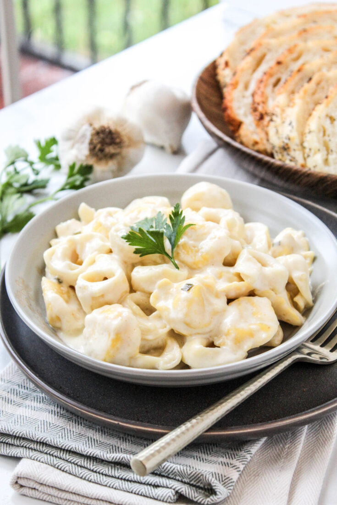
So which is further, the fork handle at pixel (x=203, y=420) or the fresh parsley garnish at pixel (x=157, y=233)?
The fresh parsley garnish is further.

